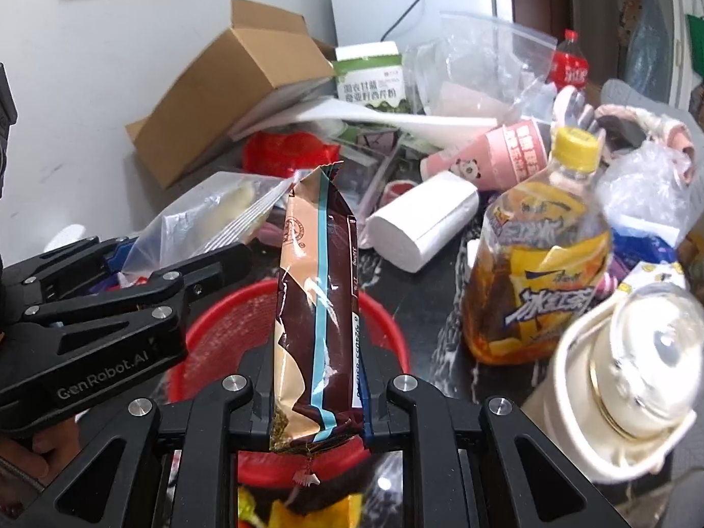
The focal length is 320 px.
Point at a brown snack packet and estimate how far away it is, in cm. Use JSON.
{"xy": [319, 410], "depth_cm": 7.3}
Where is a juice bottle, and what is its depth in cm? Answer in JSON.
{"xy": [545, 244], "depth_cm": 15.0}
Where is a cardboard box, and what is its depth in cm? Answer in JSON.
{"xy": [262, 65], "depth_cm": 28.4}
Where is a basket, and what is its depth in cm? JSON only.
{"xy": [234, 325], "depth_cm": 26.9}
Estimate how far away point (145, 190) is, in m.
0.474
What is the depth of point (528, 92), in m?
0.346
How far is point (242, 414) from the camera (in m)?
0.068
